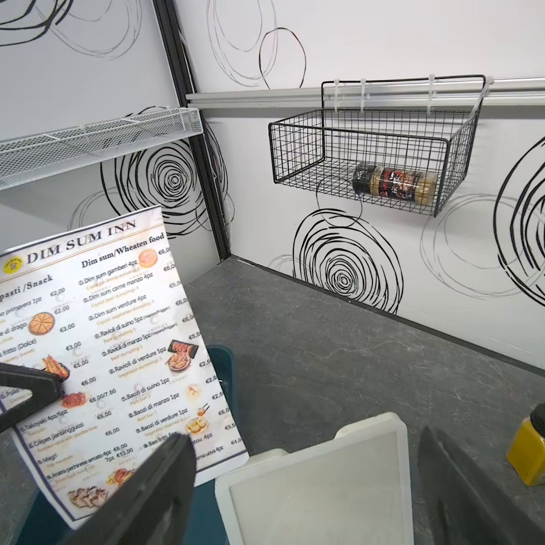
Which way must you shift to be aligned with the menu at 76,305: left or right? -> left
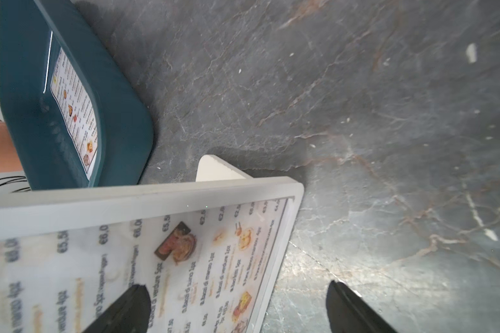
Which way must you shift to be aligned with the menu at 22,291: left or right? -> left
